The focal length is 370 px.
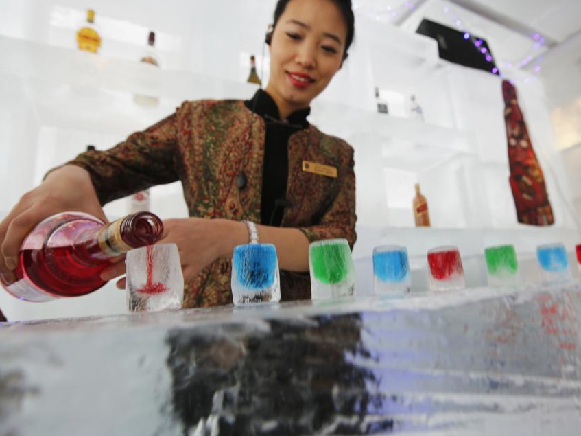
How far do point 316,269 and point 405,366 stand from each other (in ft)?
1.03

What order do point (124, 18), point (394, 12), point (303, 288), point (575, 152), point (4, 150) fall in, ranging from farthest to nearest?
1. point (575, 152)
2. point (394, 12)
3. point (124, 18)
4. point (4, 150)
5. point (303, 288)

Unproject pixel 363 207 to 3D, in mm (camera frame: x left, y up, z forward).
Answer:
(-381, 57, 1895)

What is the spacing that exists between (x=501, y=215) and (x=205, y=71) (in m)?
2.26

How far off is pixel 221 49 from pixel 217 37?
0.06m

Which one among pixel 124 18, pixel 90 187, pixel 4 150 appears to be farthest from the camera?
pixel 124 18

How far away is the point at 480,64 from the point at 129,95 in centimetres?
257

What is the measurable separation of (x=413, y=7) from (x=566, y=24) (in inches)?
55.9

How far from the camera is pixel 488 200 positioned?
8.14 feet

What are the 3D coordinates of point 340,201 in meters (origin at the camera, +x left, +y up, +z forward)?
(-0.13, 0.04, 0.93)

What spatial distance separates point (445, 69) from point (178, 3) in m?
1.88

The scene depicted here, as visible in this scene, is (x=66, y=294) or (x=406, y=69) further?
(x=406, y=69)

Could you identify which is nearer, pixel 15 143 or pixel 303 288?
pixel 303 288

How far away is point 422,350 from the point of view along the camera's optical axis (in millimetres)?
250

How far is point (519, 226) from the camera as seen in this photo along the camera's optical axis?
2671 mm

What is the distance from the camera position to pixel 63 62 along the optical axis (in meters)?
1.29

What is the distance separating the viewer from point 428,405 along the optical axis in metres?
0.24

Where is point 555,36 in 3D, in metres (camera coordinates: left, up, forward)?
(-2.17, 1.49, 2.94)

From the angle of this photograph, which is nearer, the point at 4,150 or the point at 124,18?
the point at 4,150

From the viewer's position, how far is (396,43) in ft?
7.71

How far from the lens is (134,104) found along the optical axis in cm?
147

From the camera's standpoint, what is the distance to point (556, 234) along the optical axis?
2.74 metres

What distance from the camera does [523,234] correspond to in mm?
2466
